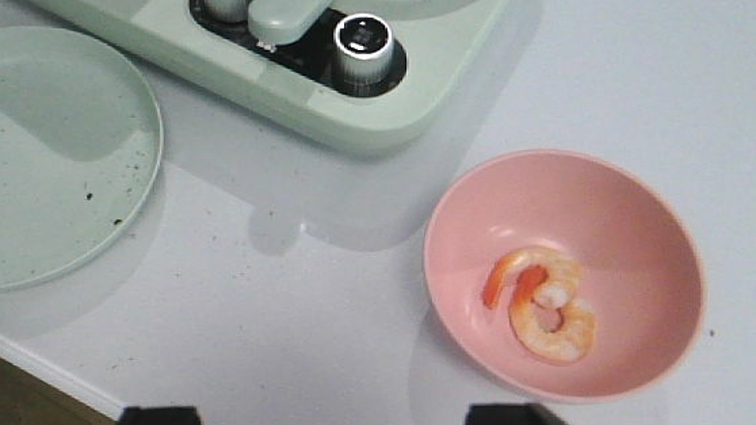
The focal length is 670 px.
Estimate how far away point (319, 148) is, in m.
0.421
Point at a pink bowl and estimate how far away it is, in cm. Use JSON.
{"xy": [568, 202], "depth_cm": 36.7}
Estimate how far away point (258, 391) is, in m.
0.354
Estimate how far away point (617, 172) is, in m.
0.349
